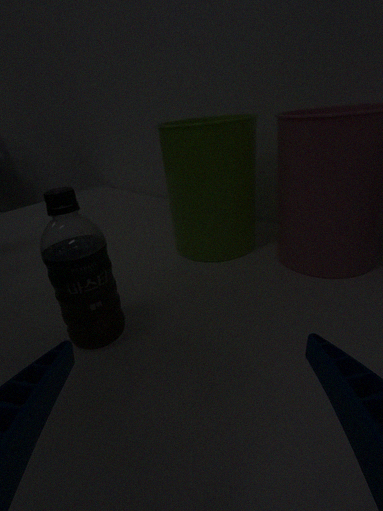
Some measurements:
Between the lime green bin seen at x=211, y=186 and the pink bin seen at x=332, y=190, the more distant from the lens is the lime green bin.
